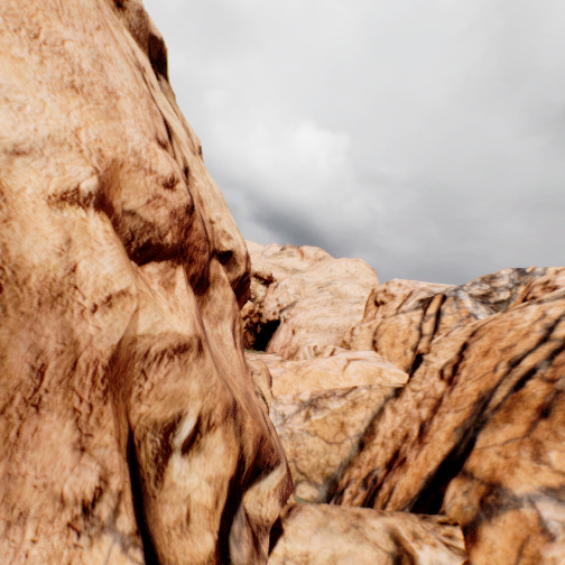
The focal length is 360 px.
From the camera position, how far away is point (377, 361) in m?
24.6

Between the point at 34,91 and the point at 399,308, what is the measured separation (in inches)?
1062

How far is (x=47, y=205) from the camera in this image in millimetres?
2975

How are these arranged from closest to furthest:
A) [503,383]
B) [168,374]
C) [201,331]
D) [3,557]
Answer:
1. [3,557]
2. [168,374]
3. [201,331]
4. [503,383]

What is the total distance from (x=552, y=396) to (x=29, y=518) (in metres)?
9.74

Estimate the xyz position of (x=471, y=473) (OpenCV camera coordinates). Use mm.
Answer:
(4365, 4432, 8468)

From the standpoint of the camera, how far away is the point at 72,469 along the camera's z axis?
7.98 ft

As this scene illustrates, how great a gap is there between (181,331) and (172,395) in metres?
0.71

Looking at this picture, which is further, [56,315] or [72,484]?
[56,315]

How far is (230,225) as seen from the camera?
9170 mm

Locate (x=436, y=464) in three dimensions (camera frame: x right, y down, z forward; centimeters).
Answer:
(423, 502, 1003)

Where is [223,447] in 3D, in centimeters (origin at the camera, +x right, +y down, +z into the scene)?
(-77, 215, 466)

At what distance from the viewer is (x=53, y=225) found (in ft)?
9.69

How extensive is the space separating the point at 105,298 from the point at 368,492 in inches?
493

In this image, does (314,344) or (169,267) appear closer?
(169,267)

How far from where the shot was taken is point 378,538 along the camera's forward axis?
7.31 meters

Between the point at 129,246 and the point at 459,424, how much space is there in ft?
34.6

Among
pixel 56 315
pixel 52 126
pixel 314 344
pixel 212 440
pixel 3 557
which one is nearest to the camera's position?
pixel 3 557

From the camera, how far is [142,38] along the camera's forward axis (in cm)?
805

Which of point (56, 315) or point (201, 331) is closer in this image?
point (56, 315)

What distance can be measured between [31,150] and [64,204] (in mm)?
516

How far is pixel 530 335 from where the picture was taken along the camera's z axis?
451 inches

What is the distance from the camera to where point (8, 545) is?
1.94m
